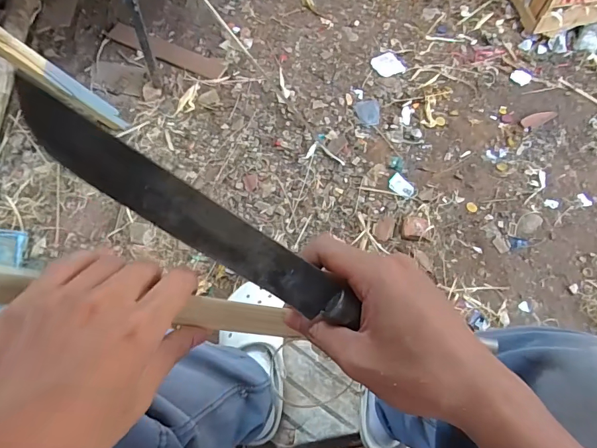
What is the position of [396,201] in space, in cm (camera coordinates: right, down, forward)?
(32.5, -7.4, 135.0)

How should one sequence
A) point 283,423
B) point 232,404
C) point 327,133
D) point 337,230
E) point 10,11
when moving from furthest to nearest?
1. point 10,11
2. point 327,133
3. point 337,230
4. point 283,423
5. point 232,404

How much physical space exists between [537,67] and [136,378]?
1938 mm

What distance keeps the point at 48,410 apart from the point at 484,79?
5.915 ft

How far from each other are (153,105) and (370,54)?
2.828 feet

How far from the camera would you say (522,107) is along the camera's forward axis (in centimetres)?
155.2

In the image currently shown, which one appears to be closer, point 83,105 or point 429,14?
point 83,105

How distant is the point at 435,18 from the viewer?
1.782 meters

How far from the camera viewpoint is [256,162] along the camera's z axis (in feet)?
4.676

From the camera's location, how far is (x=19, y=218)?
132.2cm

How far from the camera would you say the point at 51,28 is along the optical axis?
5.564 feet

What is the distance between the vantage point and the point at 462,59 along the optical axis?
5.481ft

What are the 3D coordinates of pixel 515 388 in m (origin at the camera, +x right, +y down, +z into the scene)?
(0.114, 0.086, 0.210)

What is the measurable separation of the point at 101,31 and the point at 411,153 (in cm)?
127.6

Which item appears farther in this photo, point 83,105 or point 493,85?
point 493,85

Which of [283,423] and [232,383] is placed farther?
[283,423]

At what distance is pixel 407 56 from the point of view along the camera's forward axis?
1.670m

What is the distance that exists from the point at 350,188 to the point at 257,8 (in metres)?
0.963

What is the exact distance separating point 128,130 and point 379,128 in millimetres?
874

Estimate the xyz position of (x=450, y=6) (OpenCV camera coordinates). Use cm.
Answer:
(67.8, -96.9, 180.4)

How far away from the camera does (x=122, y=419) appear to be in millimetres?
201

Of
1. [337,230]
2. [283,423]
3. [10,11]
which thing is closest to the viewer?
[283,423]

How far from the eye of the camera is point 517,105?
155.1 cm
